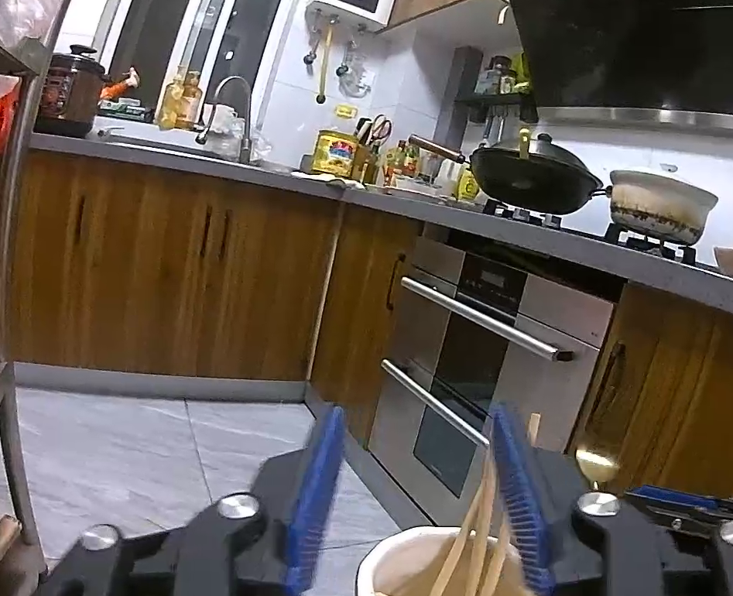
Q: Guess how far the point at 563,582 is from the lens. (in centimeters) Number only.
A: 6.4
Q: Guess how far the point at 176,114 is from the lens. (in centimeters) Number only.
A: 172.4
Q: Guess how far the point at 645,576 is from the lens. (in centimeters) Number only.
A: 5.7
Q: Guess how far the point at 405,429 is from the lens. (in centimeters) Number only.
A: 111.8
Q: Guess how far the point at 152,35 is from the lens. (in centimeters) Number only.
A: 167.1
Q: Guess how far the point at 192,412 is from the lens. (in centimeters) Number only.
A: 145.1
